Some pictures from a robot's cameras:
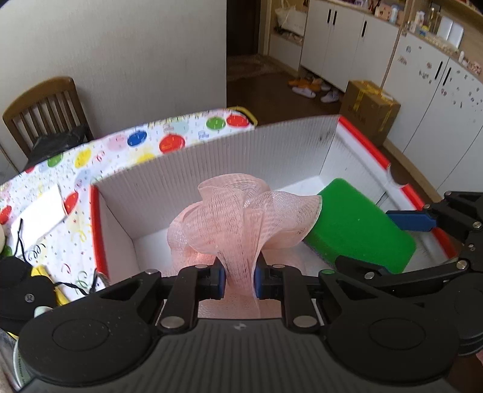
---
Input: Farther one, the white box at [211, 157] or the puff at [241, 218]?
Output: The white box.
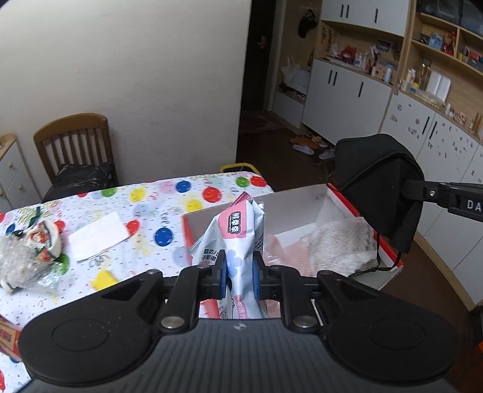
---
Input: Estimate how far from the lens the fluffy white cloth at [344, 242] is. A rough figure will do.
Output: 14 inches.
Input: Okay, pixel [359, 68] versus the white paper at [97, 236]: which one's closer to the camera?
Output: The white paper at [97, 236].
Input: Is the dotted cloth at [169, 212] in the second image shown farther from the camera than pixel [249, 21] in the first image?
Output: No.
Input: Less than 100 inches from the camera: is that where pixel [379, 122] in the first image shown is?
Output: Yes.
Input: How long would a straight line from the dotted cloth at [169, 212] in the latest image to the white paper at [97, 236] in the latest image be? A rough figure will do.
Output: 7 inches.
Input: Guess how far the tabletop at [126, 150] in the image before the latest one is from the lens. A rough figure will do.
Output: 14 inches.
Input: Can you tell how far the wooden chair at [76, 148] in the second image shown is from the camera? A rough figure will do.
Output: 37 inches.
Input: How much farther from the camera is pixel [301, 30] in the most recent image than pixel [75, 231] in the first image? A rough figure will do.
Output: 78 inches.
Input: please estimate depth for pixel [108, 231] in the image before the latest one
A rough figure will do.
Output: 7 inches.
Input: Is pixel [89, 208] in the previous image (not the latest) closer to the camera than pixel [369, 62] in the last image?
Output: Yes.
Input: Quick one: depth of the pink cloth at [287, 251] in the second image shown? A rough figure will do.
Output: 12 inches.
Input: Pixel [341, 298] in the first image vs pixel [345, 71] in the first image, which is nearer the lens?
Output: Pixel [341, 298] in the first image.
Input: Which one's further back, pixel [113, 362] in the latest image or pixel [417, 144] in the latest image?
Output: Pixel [417, 144] in the latest image.
